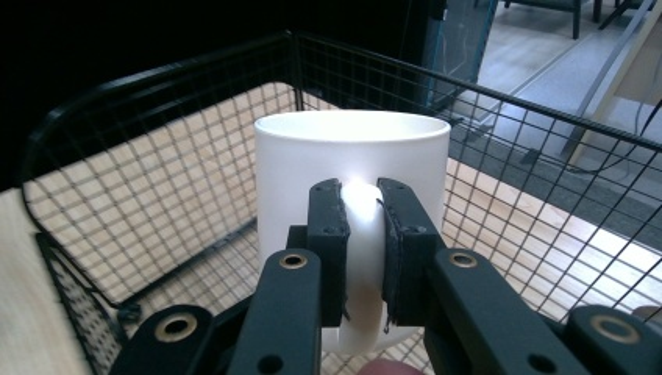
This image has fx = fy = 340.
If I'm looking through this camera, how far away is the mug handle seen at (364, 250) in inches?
About 3.3 inches
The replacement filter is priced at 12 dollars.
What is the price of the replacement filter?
The replacement filter costs 12 dollars.
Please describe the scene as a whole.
A black two-fingered gripper grasps the handle of a white mug in front of the camera. Around the mug is a black wire mesh basket resting on a light wooden surface. The background is dark on the left, while a floor and parts of furniture are visible on the upper right.
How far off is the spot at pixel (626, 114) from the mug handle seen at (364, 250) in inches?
About 75.6 inches
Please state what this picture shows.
A black robotic gripper holds a white mug by its handle at a black wire basket.
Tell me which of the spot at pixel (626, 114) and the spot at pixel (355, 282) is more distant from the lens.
The spot at pixel (626, 114)
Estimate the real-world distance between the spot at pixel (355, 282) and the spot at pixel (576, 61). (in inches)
About 102.8 inches
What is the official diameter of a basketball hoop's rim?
A regulation basketball rim has an inside diameter of 18 inches, or about 46 centimetres.
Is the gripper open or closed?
Closed around a handle
